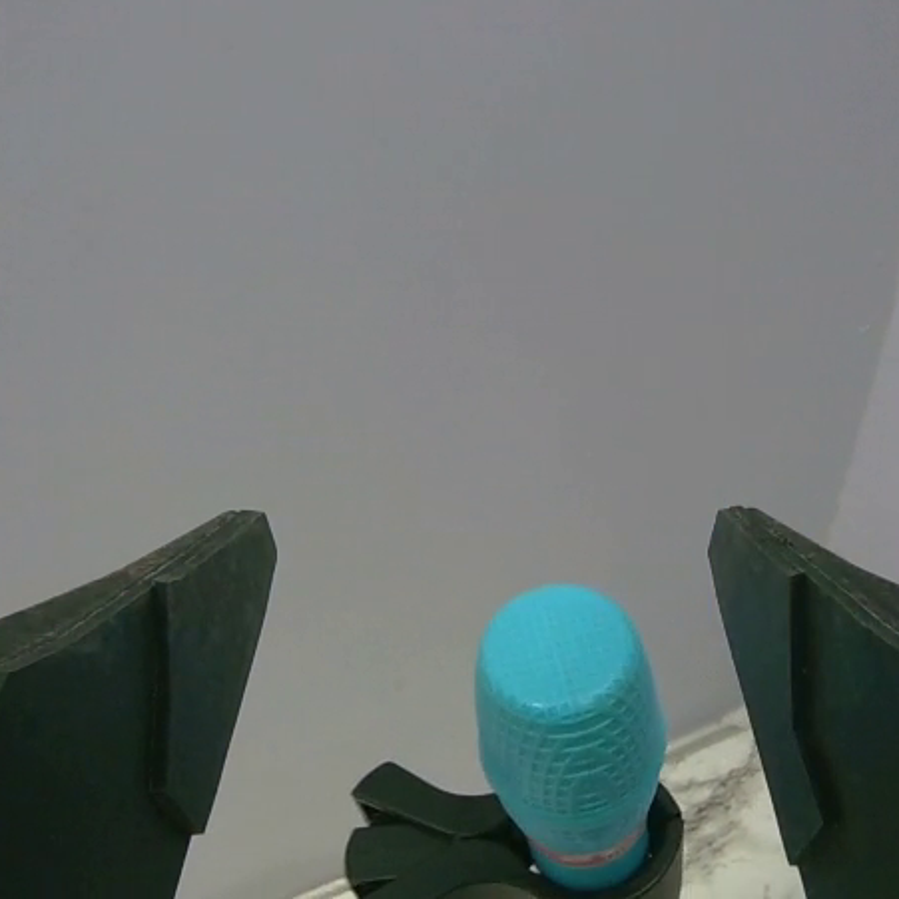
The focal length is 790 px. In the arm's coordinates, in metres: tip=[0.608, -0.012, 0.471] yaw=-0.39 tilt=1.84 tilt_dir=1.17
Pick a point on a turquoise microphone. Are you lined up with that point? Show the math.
Turquoise microphone: pixel (567, 728)
Spot straight below the gripper: (502, 649)
Error right in the image ≈ 0.013 m
Error up in the image ≈ -0.016 m
Image right, in the arm's axes = (cos(yaw), sin(yaw)) = (cos(-0.39), sin(-0.39)) = (0.925, -0.380)
Image up, in the arm's axes = (-sin(yaw), cos(yaw)) = (0.380, 0.925)
Move = error right * image right + error up * image up = 0.013 * (0.925, -0.380) + (-0.016) * (0.380, 0.925) = (0.006, -0.020) m
Target = tip + move = (0.608, -0.012) + (0.006, -0.020) = (0.614, -0.032) m
Distance to move = sqrt(0.006^2 + (-0.020)^2) = 0.021 m
Lined up (within 0.02 m)? 0.021 >= 0.02, so no
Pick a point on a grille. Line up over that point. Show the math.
Grille: pixel (561, 690)
Spot straight below the gripper: (502, 649)
Error right in the image ≈ 0.012 m
Error up in the image ≈ -0.011 m
Image right, in the arm's axes = (cos(yaw), sin(yaw)) = (cos(-0.39), sin(-0.39)) = (0.925, -0.380)
Image up, in the arm's axes = (-sin(yaw), cos(yaw)) = (0.380, 0.925)
Move = error right * image right + error up * image up = 0.012 * (0.925, -0.380) + (-0.011) * (0.380, 0.925) = (0.007, -0.015) m
Target = tip + move = (0.608, -0.012) + (0.007, -0.015) = (0.615, -0.027) m
Distance to move = sqrt(0.007^2 + (-0.015)^2) = 0.017 m
Already lined up (within 0.02 m)? 0.017 < 0.02, so yes
